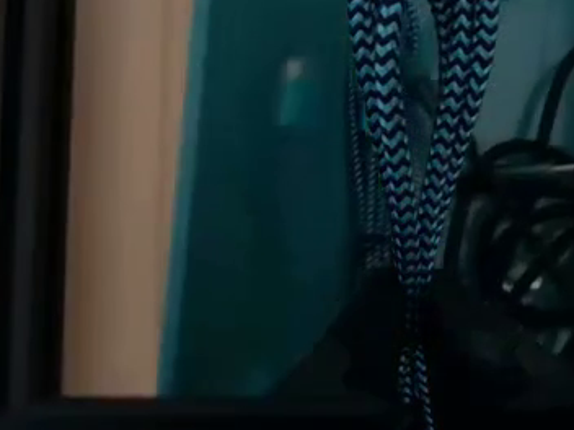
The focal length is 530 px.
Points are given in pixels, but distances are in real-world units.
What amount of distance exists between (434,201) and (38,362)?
173mm

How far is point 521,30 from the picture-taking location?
18.2cm

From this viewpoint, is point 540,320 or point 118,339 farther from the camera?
point 118,339

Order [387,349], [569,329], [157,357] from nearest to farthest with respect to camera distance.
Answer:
[387,349] → [569,329] → [157,357]

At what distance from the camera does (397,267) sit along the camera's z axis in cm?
9.9

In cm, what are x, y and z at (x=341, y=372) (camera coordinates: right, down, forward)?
(0.7, 1.9, 6.5)

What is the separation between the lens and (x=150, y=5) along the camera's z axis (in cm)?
21.2

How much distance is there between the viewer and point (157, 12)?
212 millimetres

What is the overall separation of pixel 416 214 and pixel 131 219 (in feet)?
0.463

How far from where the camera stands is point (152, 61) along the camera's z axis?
21.1 centimetres

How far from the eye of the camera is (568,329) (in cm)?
16.7

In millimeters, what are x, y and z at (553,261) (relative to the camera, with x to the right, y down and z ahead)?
(91, 16, 168)

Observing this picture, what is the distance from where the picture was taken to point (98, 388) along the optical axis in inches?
8.17

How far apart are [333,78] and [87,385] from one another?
144 millimetres

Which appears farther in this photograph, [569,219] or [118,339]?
[118,339]

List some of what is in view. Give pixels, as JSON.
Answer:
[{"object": "blue braided USB-C cable", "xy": [413, 122]}]

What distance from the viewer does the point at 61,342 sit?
21.0cm

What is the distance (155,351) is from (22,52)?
0.122 m
